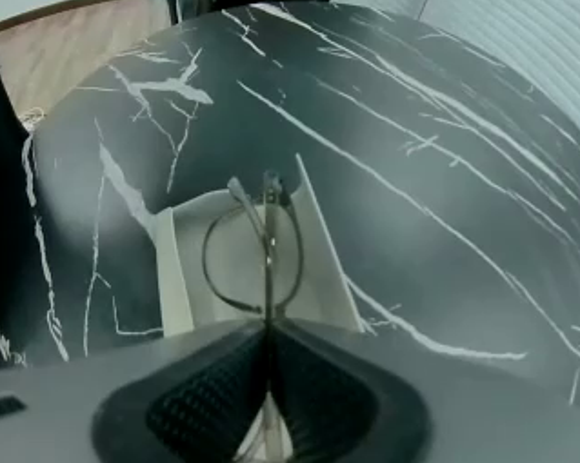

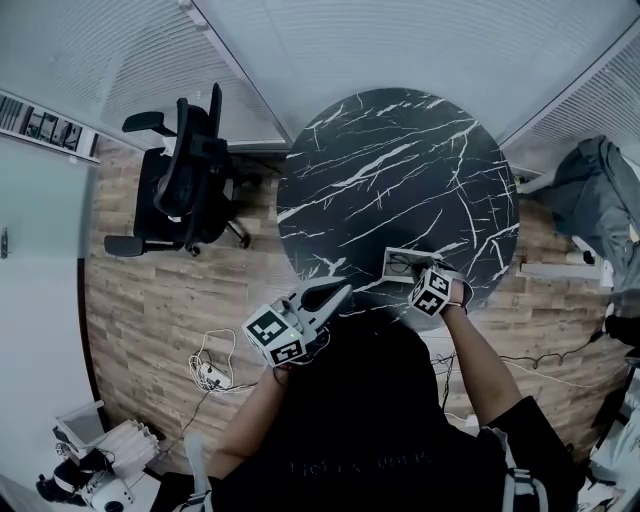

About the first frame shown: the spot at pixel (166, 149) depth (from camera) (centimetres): 18.8
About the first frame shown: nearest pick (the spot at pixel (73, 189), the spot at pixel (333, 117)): spot at pixel (73, 189)
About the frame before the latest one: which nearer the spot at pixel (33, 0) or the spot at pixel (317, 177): spot at pixel (317, 177)
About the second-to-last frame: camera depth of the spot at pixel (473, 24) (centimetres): 44.2
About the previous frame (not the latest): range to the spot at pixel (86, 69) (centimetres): 104.1
